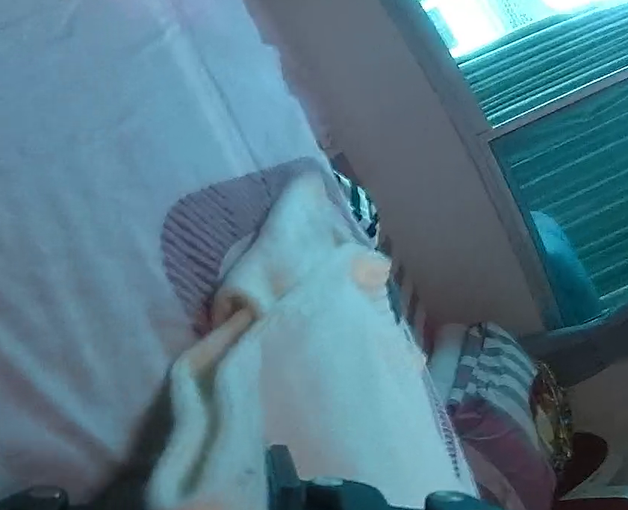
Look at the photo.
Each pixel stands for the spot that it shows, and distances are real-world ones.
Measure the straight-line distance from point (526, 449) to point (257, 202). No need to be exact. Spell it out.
one hundred thirty centimetres

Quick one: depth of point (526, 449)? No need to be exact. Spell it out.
one hundred twenty-nine centimetres

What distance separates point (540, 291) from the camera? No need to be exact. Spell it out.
one hundred eighty-six centimetres

